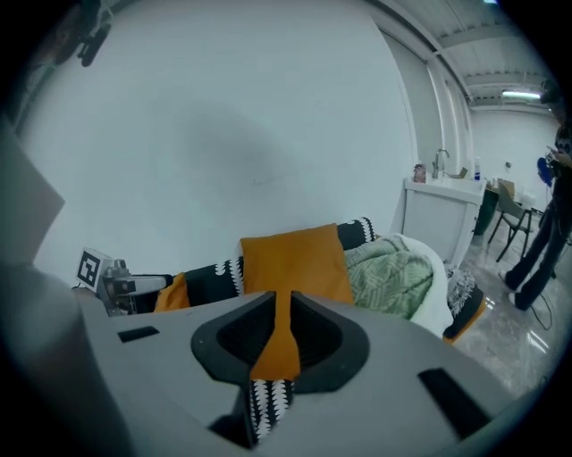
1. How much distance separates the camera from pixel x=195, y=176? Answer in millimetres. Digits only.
450
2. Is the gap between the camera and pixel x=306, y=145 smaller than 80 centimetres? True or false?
true
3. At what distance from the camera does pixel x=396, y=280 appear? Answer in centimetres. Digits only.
34.3
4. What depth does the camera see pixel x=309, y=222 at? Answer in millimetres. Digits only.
630
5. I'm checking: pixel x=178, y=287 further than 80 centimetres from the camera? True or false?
false
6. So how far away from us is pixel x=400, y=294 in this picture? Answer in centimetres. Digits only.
30.8
